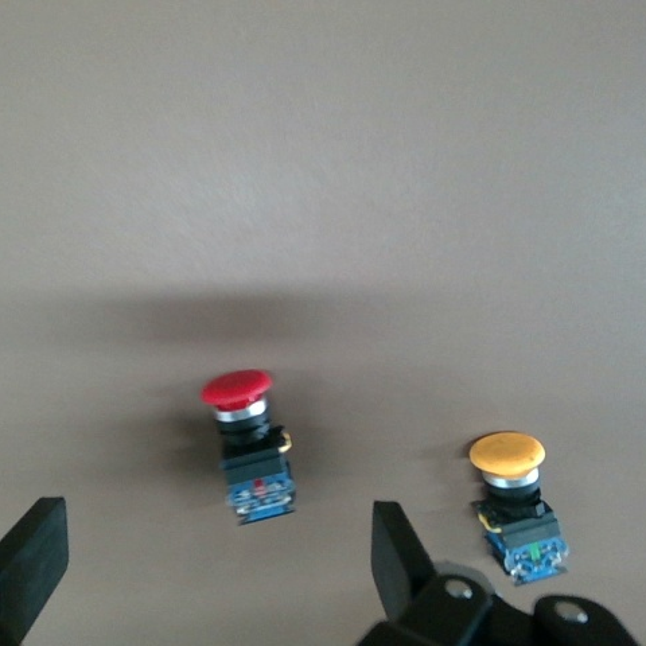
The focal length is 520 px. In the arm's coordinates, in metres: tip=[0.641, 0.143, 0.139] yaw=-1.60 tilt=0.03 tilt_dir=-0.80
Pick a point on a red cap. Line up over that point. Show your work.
Red cap: at (233, 390)
Spot straight below the gripper: (232, 416)
Gap right in the image ≈ 0.002 m
Gap up in the image ≈ 0.014 m
Image right, in the arm's axes = (cos(yaw), sin(yaw)) = (cos(-1.60), sin(-1.60)) = (-0.029, -1.000)
Image up, in the arm's axes = (-sin(yaw), cos(yaw)) = (1.000, -0.029)
Move = gap right * image right + gap up * image up = 0.002 * (-0.029, -1.000) + 0.014 * (1.000, -0.029) = (0.014, -0.002) m
Goal = tip + move = (0.641, 0.143) + (0.014, -0.002) = (0.655, 0.141) m
Length of the move = sqrt(0.014^2 + (-0.002)^2) = 0.014 m
Lined up already (within 0.02 m)? 0.014 < 0.02, so yes
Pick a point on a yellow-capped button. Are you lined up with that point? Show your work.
Yellow-capped button: at (508, 454)
Spot straight below the gripper: (232, 416)
Gap right in the image ≈ 0.155 m
Gap up in the image ≈ -0.027 m
Image right, in the arm's axes = (cos(yaw), sin(yaw)) = (cos(-1.60), sin(-1.60)) = (-0.029, -1.000)
Image up, in the arm's axes = (-sin(yaw), cos(yaw)) = (1.000, -0.029)
Move = gap right * image right + gap up * image up = 0.155 * (-0.029, -1.000) + (-0.027) * (1.000, -0.029) = (-0.031, -0.154) m
Goal = tip + move = (0.641, 0.143) + (-0.031, -0.154) = (0.610, -0.011) m
Length of the move = sqrt((-0.031)^2 + (-0.154)^2) = 0.157 m
Lined up (within 0.02 m)? 0.157 >= 0.02, so no
